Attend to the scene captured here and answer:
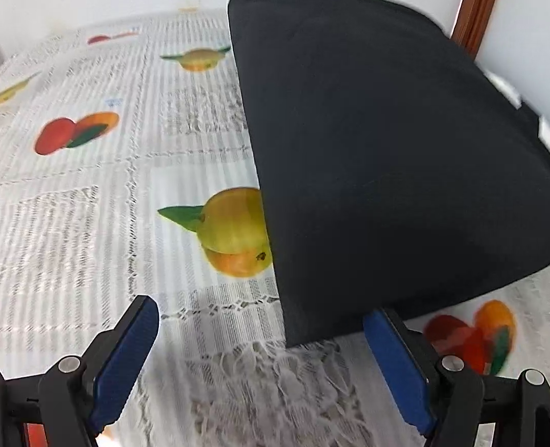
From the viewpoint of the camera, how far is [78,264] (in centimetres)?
15.1

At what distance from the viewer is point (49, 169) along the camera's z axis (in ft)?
0.623

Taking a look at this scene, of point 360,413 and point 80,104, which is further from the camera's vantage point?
point 80,104

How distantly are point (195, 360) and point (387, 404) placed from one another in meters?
0.093

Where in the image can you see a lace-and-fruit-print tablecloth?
(72, 219)

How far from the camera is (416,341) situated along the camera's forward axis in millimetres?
84

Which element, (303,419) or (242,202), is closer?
(303,419)

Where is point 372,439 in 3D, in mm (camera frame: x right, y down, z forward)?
(45, 99, 115)

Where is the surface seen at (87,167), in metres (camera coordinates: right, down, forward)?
(-0.133, -0.039, 0.194)

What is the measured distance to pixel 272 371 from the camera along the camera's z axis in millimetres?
133

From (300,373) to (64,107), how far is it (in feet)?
0.968

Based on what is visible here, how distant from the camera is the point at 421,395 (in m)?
0.065

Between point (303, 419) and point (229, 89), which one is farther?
point (229, 89)

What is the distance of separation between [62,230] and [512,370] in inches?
11.40

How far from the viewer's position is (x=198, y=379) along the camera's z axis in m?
0.126

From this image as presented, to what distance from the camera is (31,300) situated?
13.2 cm

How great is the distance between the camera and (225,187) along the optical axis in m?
0.196

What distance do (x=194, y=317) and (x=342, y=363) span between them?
0.243ft
